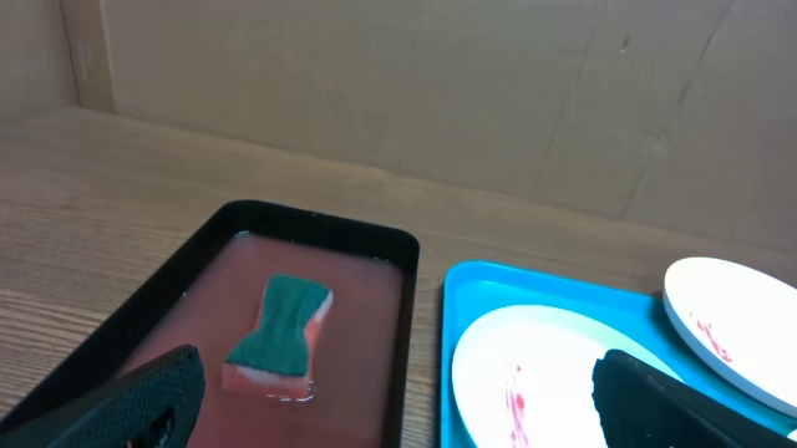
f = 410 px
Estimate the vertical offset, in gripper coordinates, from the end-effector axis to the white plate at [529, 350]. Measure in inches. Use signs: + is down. 6.6
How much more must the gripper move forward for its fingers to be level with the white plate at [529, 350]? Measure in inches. 7.3
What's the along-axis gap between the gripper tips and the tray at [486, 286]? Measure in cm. 26.6
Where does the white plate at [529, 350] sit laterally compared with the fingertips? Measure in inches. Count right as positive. 4.2
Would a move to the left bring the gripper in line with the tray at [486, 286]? no
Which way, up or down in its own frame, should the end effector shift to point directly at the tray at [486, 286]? down
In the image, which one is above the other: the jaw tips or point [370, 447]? the jaw tips
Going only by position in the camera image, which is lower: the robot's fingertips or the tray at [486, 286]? the robot's fingertips
